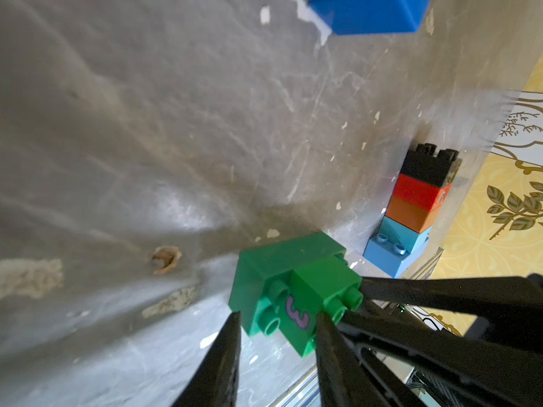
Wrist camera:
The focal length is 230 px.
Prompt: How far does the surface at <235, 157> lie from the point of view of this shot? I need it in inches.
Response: 3.3 inches

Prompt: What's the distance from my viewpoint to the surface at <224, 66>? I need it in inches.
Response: 2.7 inches

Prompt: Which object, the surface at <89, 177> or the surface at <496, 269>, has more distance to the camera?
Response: the surface at <496, 269>

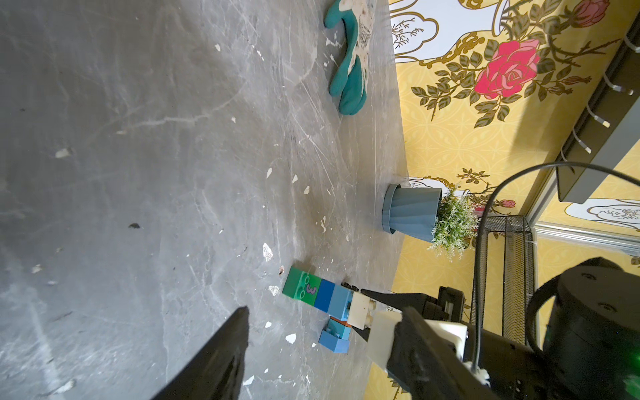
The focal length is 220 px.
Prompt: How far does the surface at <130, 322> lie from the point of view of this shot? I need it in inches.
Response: 5.7 inches

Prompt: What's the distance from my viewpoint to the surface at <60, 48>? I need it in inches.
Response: 4.2 inches

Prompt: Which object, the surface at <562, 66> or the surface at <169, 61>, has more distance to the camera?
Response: the surface at <562, 66>

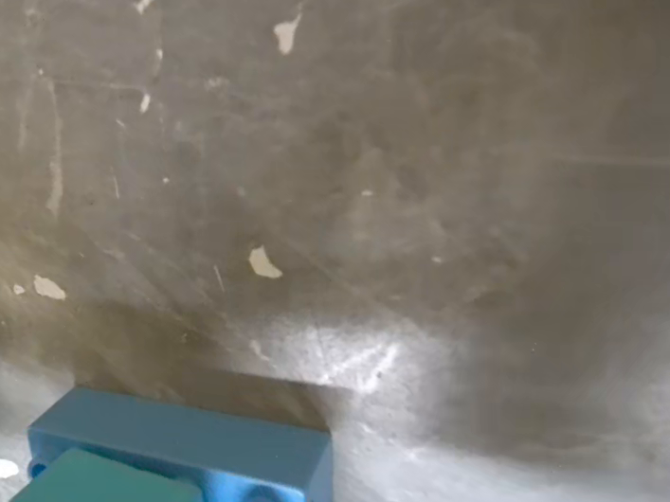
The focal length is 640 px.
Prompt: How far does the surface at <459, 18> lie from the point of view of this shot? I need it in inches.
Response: 4.3 inches

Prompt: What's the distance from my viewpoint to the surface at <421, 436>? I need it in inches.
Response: 5.1 inches

